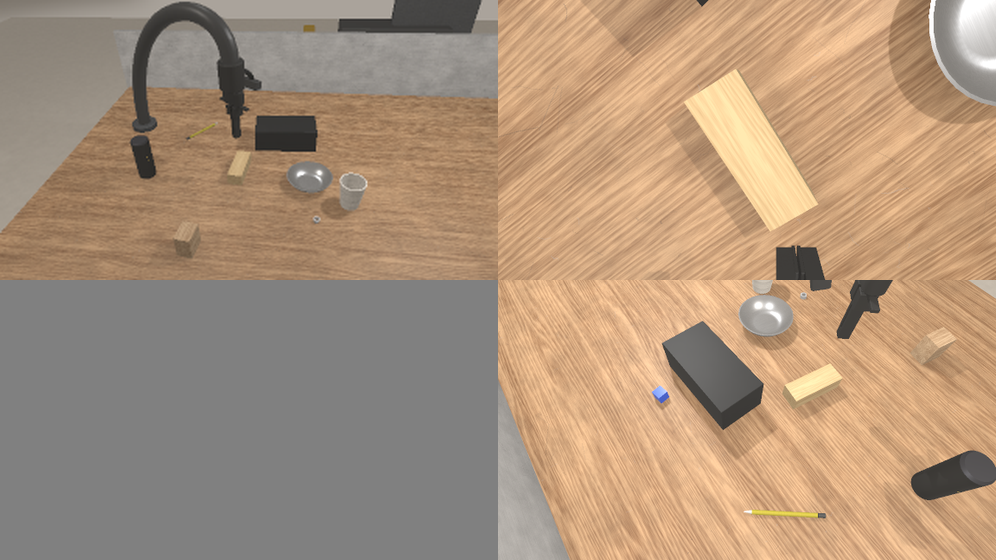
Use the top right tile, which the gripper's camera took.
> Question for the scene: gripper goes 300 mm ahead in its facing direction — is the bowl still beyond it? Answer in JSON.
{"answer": false}
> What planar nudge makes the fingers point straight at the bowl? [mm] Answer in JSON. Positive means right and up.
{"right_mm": 163, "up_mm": 114}
